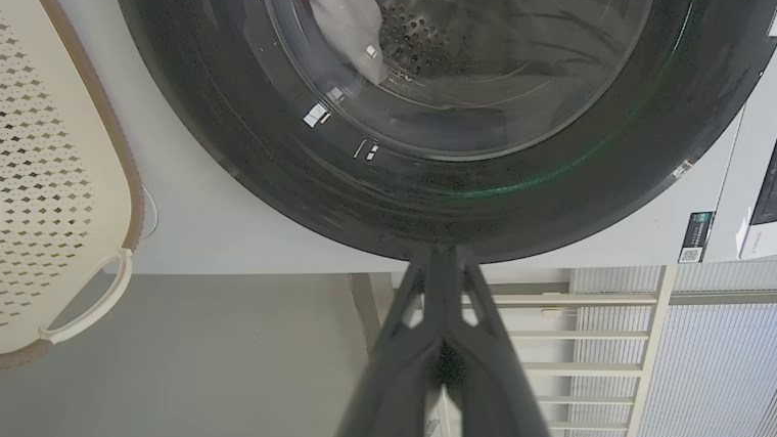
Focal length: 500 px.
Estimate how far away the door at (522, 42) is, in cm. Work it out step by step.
Real span ~ 45.7 cm
Opposite edges: (136, 42), (776, 42)
Span in the image = 776 - 136 = 640 px
Depth = focal length * real span / span in the image = 500 * 45.7 / 640 = 35.7 cm
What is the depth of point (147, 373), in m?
0.661
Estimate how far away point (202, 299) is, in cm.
80.0
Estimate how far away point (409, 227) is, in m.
0.434
